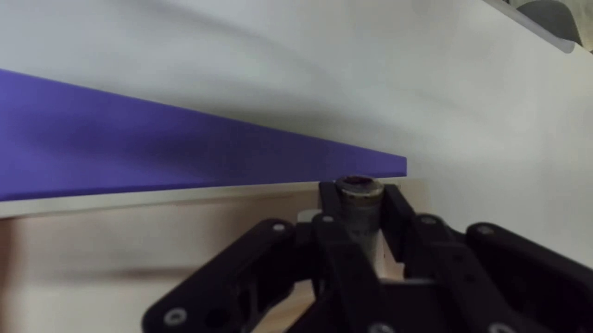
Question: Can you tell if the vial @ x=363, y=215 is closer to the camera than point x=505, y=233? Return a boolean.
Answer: false

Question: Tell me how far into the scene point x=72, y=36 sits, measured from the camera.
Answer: 7.3 in

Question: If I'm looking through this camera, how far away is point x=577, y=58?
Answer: 22.8 in

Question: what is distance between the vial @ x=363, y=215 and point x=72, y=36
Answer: 7.1 in

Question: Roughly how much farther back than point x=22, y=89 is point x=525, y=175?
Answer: 10.5 in

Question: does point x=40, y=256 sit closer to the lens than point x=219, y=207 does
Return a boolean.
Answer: true

